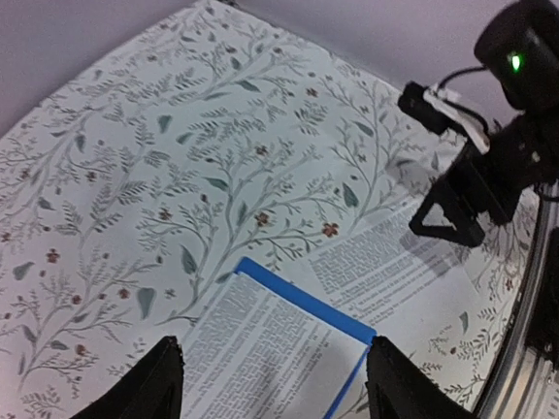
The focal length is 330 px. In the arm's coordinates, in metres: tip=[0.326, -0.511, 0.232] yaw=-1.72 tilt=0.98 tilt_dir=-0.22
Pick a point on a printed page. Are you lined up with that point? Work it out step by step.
Printed page: pixel (264, 362)
Spot straight below the gripper: (252, 362)
Gap right in the picture ~ 0.011 m
Gap up in the picture ~ 0.000 m
Picture right, in the arm's axes = (cos(yaw), sin(yaw)) = (cos(-1.72), sin(-1.72)) = (-0.149, -0.989)
Picture up, in the arm's axes = (-sin(yaw), cos(yaw)) = (0.989, -0.149)
Move = gap right * picture right + gap up * picture up = 0.011 * (-0.149, -0.989) + 0.000 * (0.989, -0.149) = (-0.002, -0.011) m
Goal = tip + move = (0.326, -0.511) + (-0.002, -0.011) = (0.324, -0.522) m
Distance to move = sqrt((-0.002)**2 + (-0.011)**2) = 0.011 m
Lined up (within 0.02 m)? 0.011 < 0.02, so yes
